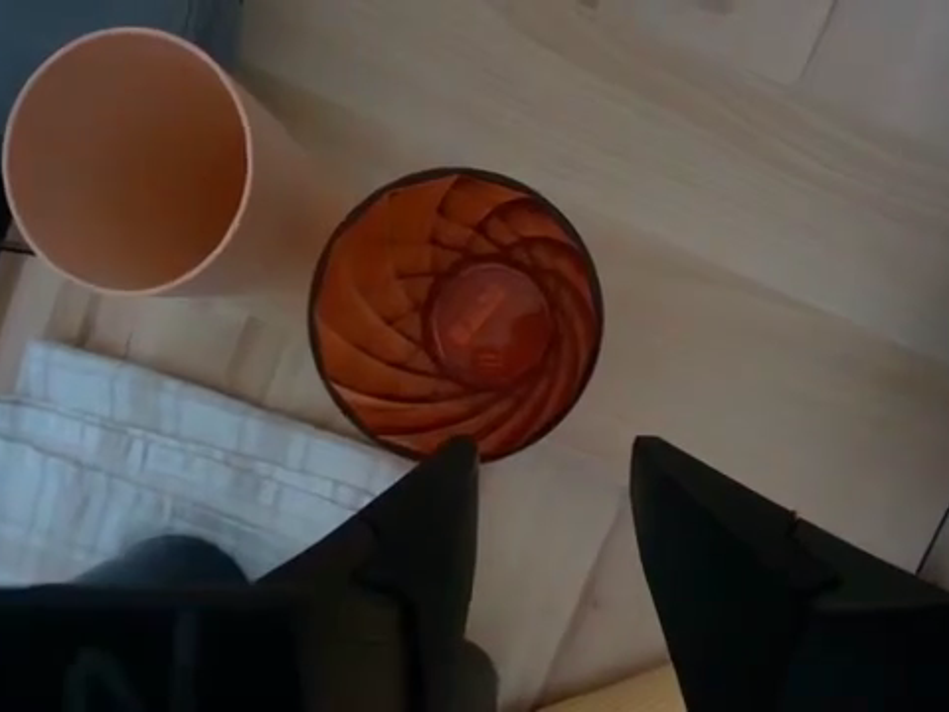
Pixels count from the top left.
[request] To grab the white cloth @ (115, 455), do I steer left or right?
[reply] Left, that's it.
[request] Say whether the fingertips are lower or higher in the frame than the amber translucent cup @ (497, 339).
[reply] The fingertips are lower in the frame.
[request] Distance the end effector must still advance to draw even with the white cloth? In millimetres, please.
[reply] 219 mm from the fingertips.
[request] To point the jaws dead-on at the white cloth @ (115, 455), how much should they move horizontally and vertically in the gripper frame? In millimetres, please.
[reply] The sideways and vertical offset from the gripper's axis to the white cloth @ (115, 455) is 231 mm left and 115 mm down.
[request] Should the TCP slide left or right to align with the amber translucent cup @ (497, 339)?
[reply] It's left for the amber translucent cup @ (497, 339).
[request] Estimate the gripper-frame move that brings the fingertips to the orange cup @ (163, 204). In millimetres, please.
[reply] 136 mm left, 30 mm up and 139 mm forward in the gripper frame.
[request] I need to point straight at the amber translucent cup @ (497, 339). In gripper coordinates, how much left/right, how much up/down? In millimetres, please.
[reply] To center the amber translucent cup @ (497, 339) on the tool axis, the gripper moves 16 mm left and 37 mm down.
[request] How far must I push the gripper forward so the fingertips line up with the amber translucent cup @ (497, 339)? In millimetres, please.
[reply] 189 mm along the approach axis.
